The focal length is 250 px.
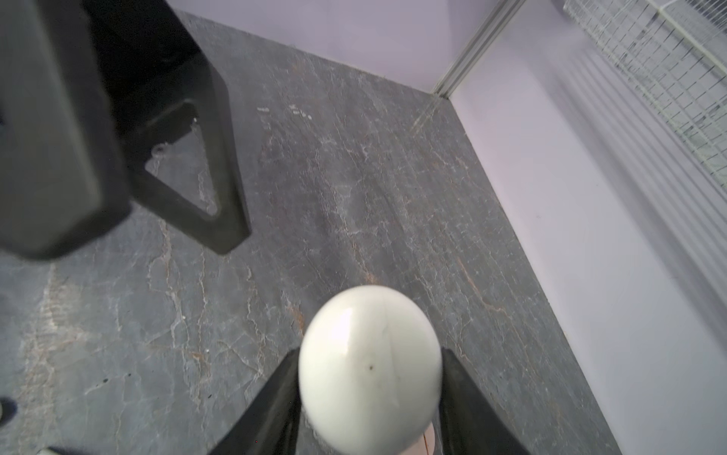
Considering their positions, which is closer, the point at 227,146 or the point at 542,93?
the point at 227,146

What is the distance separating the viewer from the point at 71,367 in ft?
0.594

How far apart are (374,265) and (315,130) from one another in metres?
0.216

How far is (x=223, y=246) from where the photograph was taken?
104 mm

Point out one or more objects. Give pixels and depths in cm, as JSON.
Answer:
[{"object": "white egg-shaped charging case", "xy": [369, 370], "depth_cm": 7.8}]

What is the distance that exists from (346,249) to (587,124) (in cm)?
48.2

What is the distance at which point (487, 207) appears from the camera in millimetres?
523

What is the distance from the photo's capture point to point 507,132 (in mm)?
573

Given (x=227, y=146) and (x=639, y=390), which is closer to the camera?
(x=227, y=146)

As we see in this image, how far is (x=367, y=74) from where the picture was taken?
1.794 ft

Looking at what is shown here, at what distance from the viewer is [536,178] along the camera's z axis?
523 millimetres

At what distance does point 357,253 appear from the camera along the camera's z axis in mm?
332

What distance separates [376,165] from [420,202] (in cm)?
9.4

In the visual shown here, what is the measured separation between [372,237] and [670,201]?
444 mm

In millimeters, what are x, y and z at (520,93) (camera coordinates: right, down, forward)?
(331, -252, 552)

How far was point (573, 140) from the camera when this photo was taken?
0.474 meters

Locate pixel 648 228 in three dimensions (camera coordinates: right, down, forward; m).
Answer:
(0.434, 0.015, 0.394)

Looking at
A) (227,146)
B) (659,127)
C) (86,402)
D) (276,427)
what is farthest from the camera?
(659,127)
